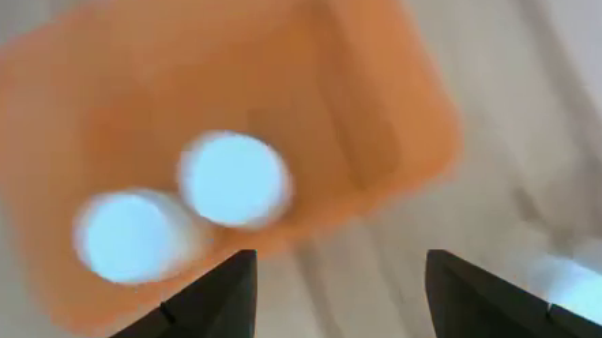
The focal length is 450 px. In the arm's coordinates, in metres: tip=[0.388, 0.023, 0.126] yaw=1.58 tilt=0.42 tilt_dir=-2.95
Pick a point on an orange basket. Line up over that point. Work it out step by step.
Orange basket: at (259, 45)
Where the gripper would land: (349, 247)
Gap right in the image ≈ -0.050 m
Gap up in the image ≈ 0.112 m
Image right, in the arm's axes = (cos(yaw), sin(yaw)) = (cos(1.58), sin(1.58)) = (-0.009, 1.000)
Image up, in the arm's axes = (-sin(yaw), cos(yaw)) = (-1.000, -0.009)
Move = gap right · image right + gap up · image up = -0.050 · (-0.009, 1.000) + 0.112 · (-1.000, -0.009) = (-0.112, -0.051) m
Target = tip + move = (0.388, 0.023) + (-0.112, -0.051) = (0.276, -0.028) m
Length of the move = √((-0.112)² + (-0.051)²) = 0.123 m
Lined up to begin with (within 0.02 m)? 0.123 ≥ 0.02, so no
